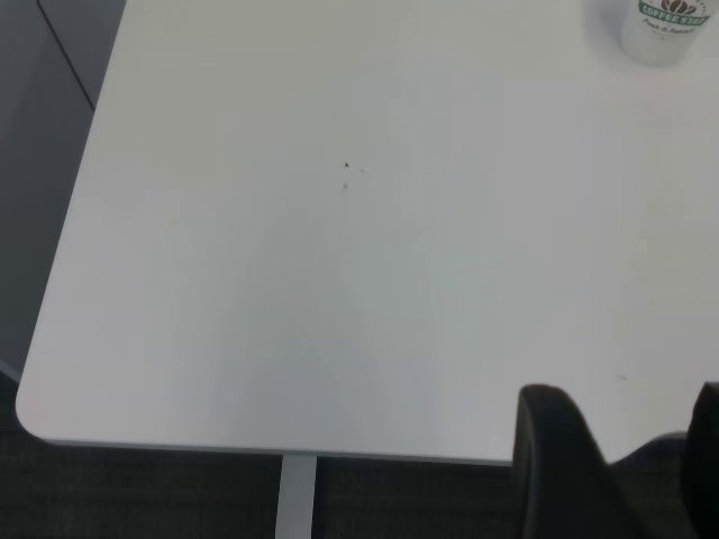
- true distance the surface at (x=545, y=230) to the surface at (x=312, y=289) (millimeters): 187
- the surface at (x=245, y=293) distance from lens (millimeters): 517
- distance camera to the surface at (x=702, y=286) (millimeters): 516
- true distance the surface at (x=245, y=293) to the surface at (x=251, y=448) (millimeters): 115
- sensor-to-surface at (x=251, y=448) distance (millimeters): 470
- nearer to lens (the surface at (x=357, y=500) / the surface at (x=312, y=289)): surface at (x=312, y=289)
- larger camera distance the surface at (x=353, y=494) or the surface at (x=545, y=230): surface at (x=353, y=494)
